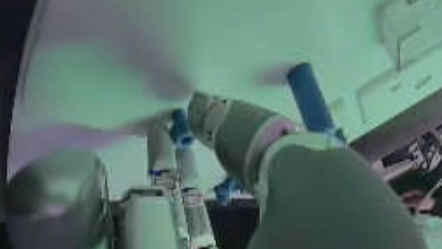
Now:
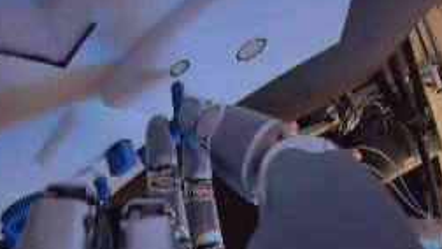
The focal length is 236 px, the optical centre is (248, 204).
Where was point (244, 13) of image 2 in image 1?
[430, 65]
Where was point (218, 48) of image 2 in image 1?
[412, 82]
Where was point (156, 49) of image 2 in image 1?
[398, 77]
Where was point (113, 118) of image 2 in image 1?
[351, 113]
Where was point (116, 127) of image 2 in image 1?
[347, 120]
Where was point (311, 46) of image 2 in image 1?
[439, 85]
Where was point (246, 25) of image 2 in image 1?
[427, 71]
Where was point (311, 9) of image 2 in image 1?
out of view
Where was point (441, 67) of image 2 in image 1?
out of view
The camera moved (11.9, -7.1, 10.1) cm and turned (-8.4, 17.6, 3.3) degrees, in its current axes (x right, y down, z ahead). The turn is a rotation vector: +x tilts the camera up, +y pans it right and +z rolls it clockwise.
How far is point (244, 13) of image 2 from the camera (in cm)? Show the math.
Match in image 1: (430, 65)
Lens distortion: too large to triangulate
Depth by eye ≈ 10.8 cm
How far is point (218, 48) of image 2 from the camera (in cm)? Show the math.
Match in image 1: (412, 82)
Lens distortion: too large to triangulate
Depth by eye ≈ 12.7 cm
